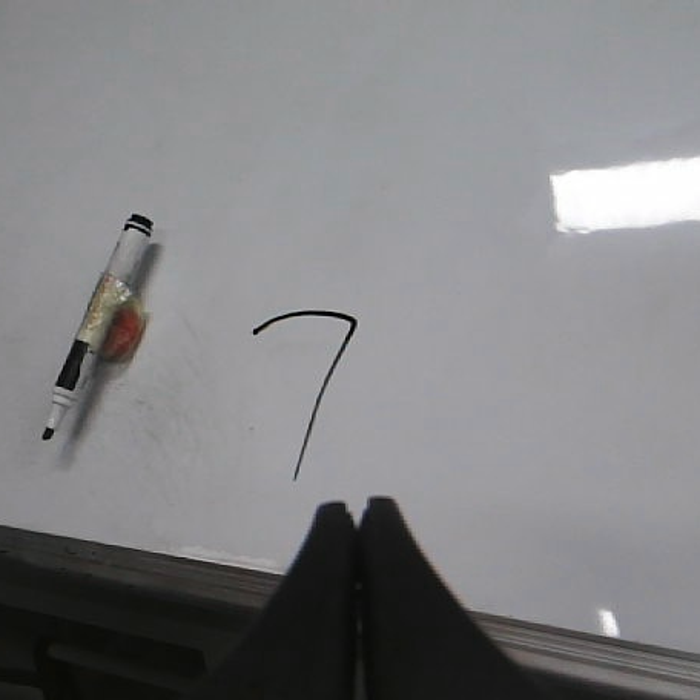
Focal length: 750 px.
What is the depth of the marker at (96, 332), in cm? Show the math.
Physical size ≈ 13.6 cm
Edges: (47, 439), (148, 219)
Apparent size = √((148 − 47)² + (439 − 219)²) = 242 px
Depth = focal length × physical size ÷ apparent size = 750 × 13.6 ÷ 242 = 42.1 cm
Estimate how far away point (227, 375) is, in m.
0.40
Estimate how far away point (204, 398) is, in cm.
40.5
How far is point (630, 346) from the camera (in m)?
0.32
